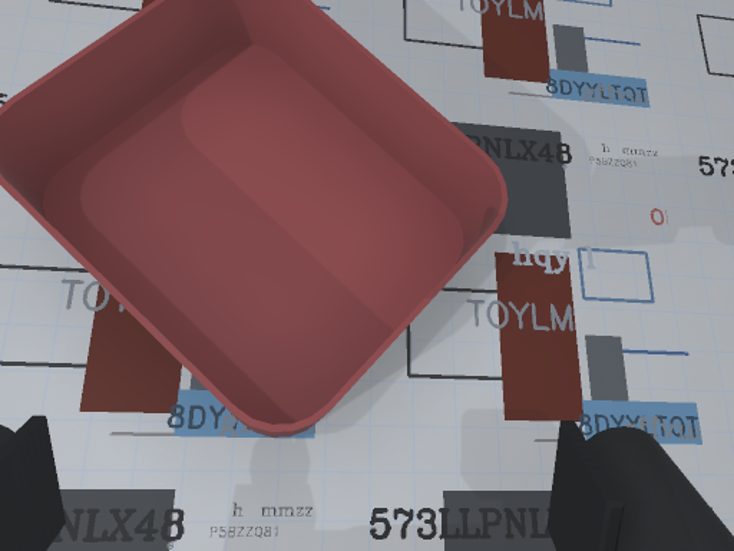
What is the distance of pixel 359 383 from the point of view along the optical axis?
23.1 cm

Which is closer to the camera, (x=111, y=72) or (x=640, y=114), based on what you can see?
(x=111, y=72)

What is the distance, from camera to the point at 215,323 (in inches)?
8.92

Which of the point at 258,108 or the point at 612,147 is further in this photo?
the point at 612,147

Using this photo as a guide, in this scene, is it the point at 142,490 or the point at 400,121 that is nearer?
the point at 142,490

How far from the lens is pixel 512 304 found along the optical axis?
250mm

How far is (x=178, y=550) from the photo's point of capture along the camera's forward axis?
20.4 cm

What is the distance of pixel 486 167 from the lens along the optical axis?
0.706 ft

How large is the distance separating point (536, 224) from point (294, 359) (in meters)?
0.12

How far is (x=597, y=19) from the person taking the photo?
12.02 inches

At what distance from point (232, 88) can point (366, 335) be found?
0.12 metres

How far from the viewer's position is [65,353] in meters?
0.22

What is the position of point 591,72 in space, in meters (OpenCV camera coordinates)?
(0.113, -0.102, 0.294)

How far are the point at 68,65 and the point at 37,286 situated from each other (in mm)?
83

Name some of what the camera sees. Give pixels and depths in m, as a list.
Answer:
- tray (251, 194): 0.245 m

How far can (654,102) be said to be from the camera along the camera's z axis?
0.29 metres

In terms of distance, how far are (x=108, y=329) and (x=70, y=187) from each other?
60mm

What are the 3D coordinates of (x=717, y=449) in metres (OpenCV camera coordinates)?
(0.147, 0.073, 0.245)
